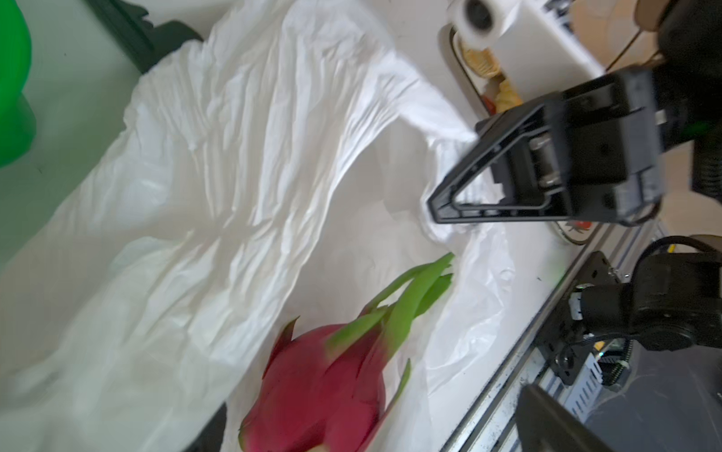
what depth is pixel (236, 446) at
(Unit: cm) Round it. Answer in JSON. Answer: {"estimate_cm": 23}
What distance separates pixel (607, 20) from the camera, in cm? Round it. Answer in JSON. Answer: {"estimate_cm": 48}
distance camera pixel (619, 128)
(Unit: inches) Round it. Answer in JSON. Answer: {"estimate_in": 5}
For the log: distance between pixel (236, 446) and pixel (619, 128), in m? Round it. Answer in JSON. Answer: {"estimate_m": 0.31}
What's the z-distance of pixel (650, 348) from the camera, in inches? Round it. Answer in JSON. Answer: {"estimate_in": 12}
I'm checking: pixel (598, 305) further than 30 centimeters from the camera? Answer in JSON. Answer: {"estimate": true}
